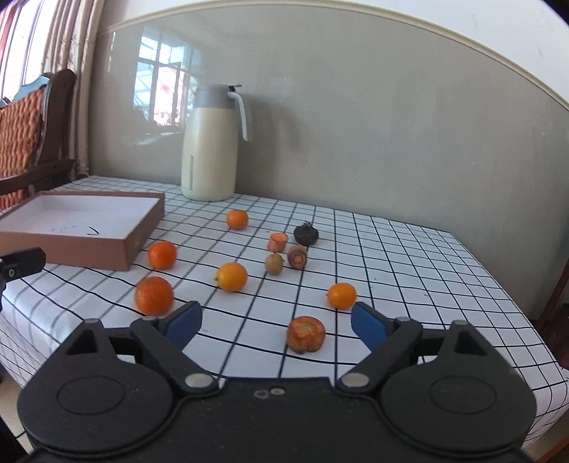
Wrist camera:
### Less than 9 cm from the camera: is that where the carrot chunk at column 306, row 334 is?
no

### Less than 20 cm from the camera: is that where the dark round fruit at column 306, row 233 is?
no

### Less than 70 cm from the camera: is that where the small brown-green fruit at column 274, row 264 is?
yes

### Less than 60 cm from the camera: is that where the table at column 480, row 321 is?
yes

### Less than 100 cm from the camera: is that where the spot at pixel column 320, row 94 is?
yes

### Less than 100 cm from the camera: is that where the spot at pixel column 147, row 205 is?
yes

